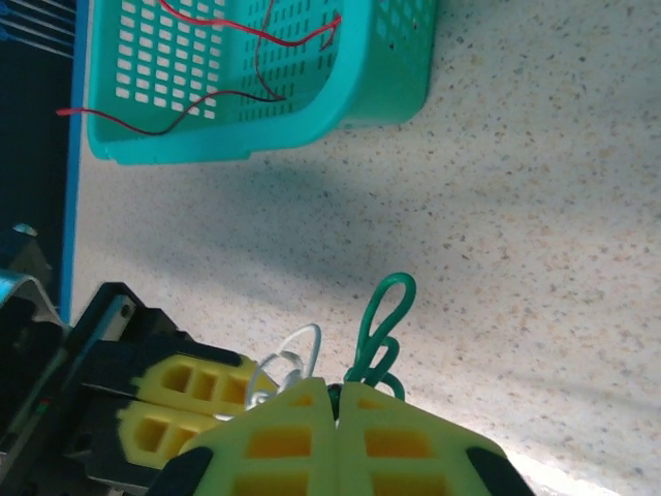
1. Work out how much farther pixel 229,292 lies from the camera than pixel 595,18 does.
My estimate is 6.9 inches.
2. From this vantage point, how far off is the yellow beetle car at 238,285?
I can't see the yellow beetle car here.
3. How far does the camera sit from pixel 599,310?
It's roughly 6.9 inches from the lens.
